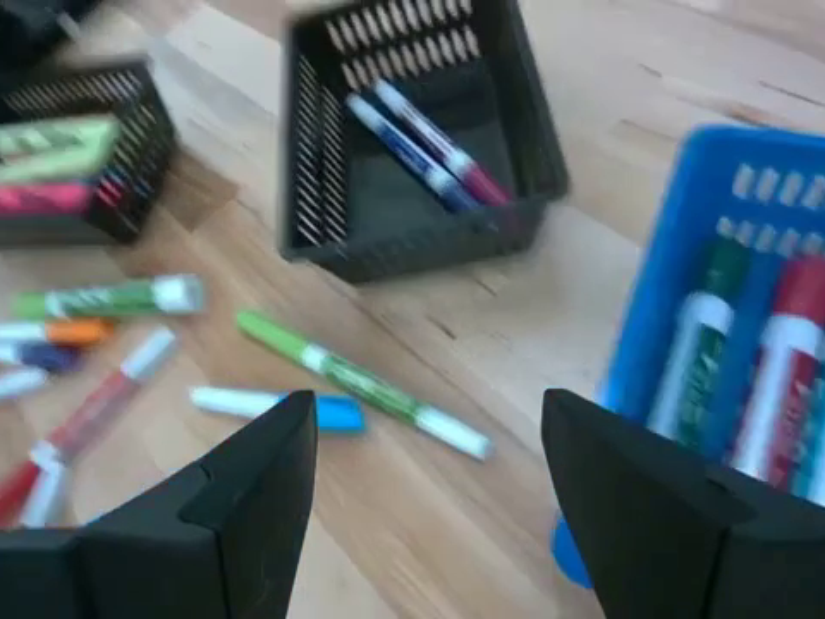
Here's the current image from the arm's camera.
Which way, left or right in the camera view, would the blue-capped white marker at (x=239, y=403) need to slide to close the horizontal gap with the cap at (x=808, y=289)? Right.
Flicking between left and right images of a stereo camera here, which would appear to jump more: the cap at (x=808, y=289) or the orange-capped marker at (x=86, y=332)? The cap.
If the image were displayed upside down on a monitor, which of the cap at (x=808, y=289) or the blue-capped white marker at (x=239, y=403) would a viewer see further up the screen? The blue-capped white marker.
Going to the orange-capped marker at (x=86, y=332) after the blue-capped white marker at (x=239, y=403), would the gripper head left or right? Left.
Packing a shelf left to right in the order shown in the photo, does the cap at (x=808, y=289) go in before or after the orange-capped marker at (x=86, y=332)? After.
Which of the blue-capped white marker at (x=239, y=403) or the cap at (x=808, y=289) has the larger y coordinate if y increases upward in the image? The cap.
